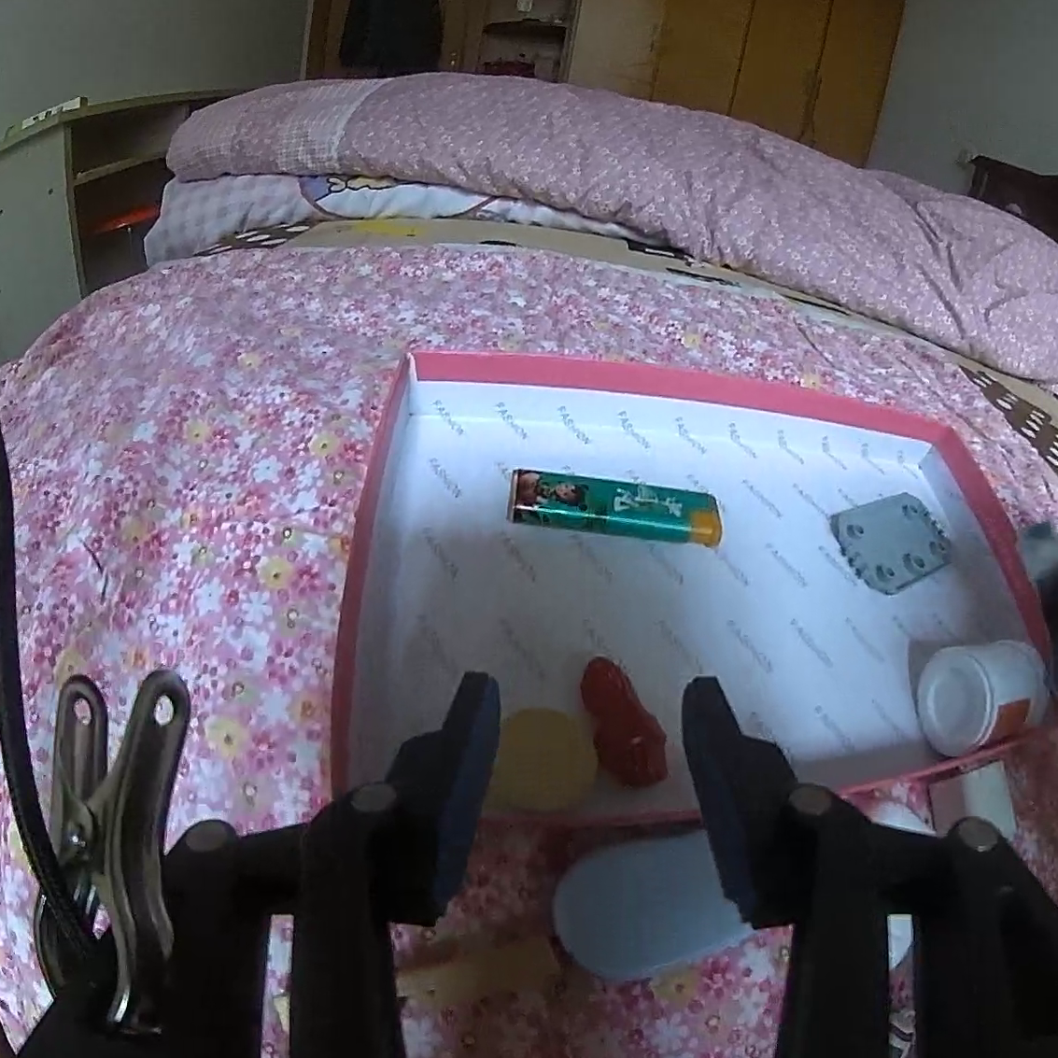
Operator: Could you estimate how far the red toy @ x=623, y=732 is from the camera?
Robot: The red toy @ x=623, y=732 sits about 6.3 inches away.
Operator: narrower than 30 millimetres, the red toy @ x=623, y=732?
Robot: yes
